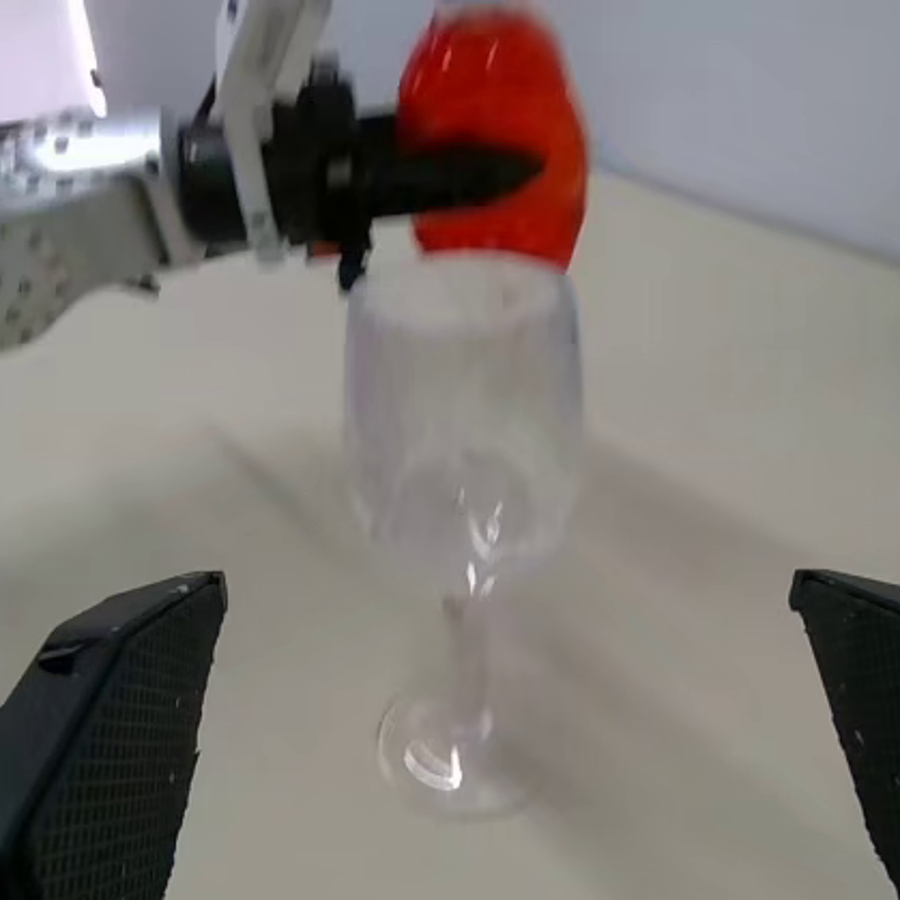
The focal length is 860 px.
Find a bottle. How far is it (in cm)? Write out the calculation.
Position in the image: (484, 106)
Opposite edges: (402, 134), (583, 134)
Size in pixels = 583 − 402 = 181 px
Physical size ≈ 7.2 cm
Distance = focal length × physical size / size in pixels = 860 × 7.2 / 181 = 34.2 cm
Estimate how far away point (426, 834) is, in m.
0.289
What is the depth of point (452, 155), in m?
0.320
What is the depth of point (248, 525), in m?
0.431
